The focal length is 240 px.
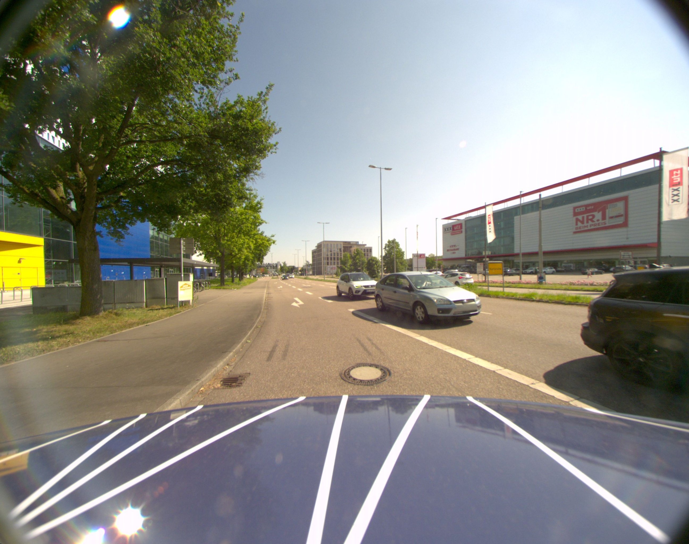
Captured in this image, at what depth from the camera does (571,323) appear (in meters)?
6.76

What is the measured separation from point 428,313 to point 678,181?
86.6 feet

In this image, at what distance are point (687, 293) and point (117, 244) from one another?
17.8 m

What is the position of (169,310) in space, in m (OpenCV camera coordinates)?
(-8.12, 1.64, 11.15)

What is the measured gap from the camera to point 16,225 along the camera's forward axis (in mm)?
32506

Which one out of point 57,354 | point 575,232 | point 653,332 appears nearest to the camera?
point 653,332

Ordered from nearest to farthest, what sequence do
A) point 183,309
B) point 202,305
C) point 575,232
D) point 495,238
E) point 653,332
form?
point 653,332 → point 183,309 → point 202,305 → point 495,238 → point 575,232

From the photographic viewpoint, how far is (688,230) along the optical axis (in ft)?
198

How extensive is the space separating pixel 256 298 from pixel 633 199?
9270cm

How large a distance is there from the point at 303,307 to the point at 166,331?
20.2ft

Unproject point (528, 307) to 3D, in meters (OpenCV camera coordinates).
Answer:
(7.26, 1.29, 9.60)

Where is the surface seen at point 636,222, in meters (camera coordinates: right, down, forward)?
(72.85, -13.17, 60.64)

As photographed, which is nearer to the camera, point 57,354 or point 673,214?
point 57,354

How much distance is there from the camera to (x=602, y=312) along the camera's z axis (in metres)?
3.42

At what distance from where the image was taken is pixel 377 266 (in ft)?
235

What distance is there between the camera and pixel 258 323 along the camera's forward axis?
8242mm

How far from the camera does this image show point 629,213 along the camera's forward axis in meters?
61.9

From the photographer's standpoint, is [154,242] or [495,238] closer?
[495,238]

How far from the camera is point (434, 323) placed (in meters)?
6.27

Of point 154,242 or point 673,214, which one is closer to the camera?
point 673,214

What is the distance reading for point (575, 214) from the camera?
239 ft

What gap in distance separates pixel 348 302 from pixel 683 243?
95975mm

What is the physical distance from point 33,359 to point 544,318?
12.6m
